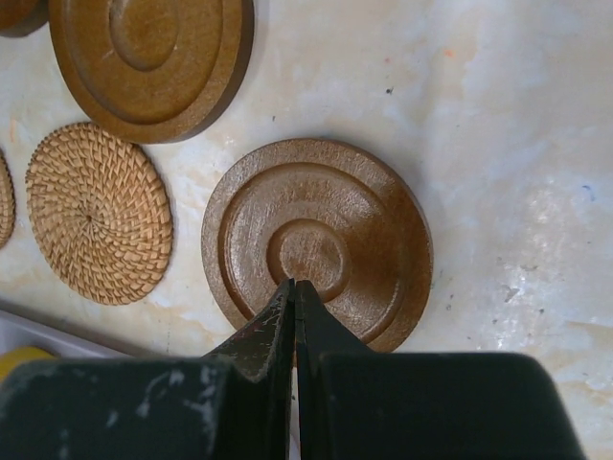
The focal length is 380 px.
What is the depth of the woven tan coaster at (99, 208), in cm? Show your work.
True size ≈ 10.5 cm
Opposite edges: (74, 124), (125, 303)
Apparent size = √((125 − 74)² + (303 − 124)²) = 186 px
Depth = focal length × true size ÷ apparent size = 380 × 10.5 ÷ 186 = 21.5 cm
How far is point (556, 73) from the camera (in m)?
0.13
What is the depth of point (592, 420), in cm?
15.4
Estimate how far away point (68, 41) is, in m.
0.18
